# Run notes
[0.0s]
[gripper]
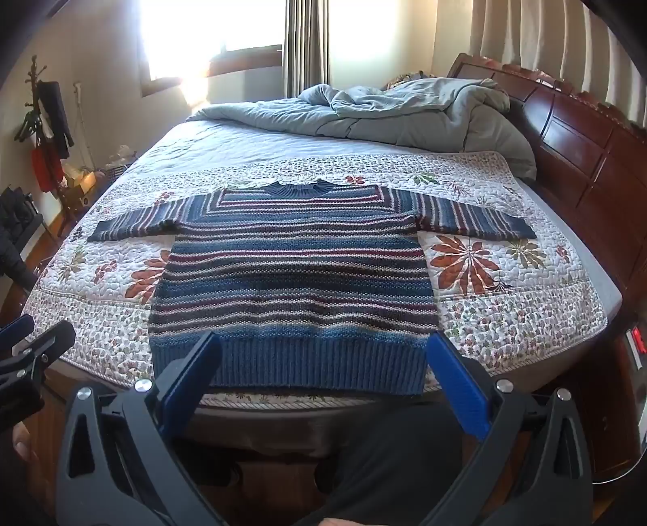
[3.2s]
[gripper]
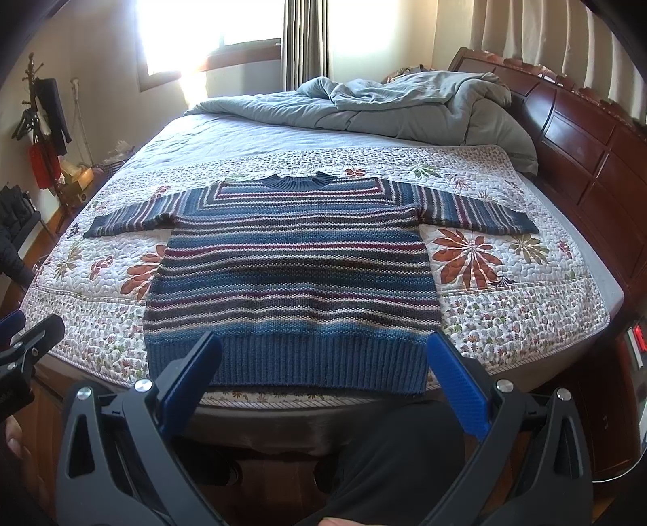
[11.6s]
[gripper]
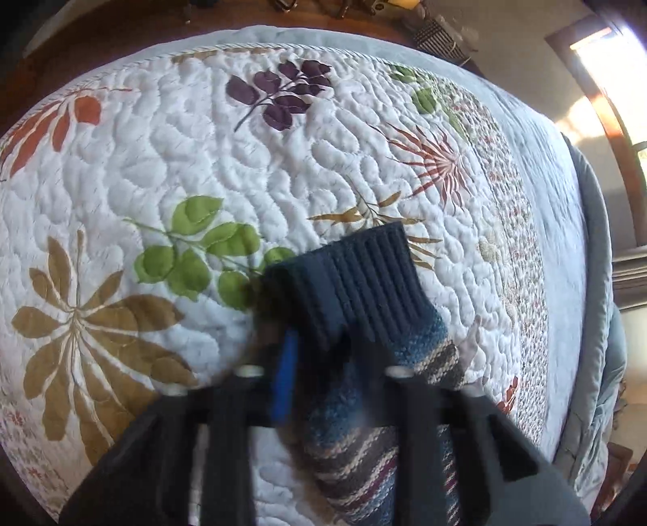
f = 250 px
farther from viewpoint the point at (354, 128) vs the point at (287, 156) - the point at (354, 128)
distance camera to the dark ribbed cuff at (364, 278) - 114 millimeters
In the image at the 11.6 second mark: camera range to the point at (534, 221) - 267 millimeters
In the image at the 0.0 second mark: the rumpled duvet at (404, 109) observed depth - 847 millimeters
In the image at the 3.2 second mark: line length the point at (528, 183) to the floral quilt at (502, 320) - 723 millimeters
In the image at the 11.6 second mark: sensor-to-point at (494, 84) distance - 329 millimeters
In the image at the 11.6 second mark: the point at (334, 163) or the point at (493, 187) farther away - the point at (493, 187)
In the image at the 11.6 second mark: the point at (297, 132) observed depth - 125 millimeters
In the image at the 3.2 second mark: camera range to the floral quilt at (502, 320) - 329 millimeters
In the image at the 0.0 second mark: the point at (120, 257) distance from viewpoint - 424 millimeters
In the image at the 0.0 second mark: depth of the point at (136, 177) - 804 millimeters
